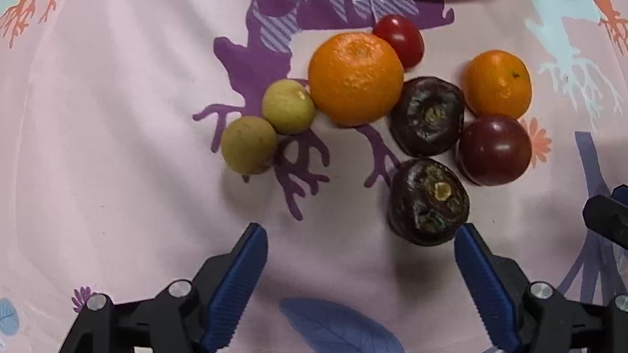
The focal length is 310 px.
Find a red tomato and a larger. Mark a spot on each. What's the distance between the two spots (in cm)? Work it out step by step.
Red tomato: pixel (399, 39), depth ≈ 16.2 cm
Larger: pixel (355, 78), depth ≈ 13.7 cm
Offset across the image ≈ 3.6 cm
Depth offset = 16.2 - 13.7 = 2.5 cm
Straight-line distance = √(offset across the image² + depth offset²) = √(3.6² + 2.5²) = 4.4 cm
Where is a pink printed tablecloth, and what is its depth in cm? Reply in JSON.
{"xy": [103, 126], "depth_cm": 13.9}
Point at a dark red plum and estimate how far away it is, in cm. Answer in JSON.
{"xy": [493, 149], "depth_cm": 14.4}
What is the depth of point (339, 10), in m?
0.186
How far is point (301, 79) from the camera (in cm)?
16.9
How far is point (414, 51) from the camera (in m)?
0.166
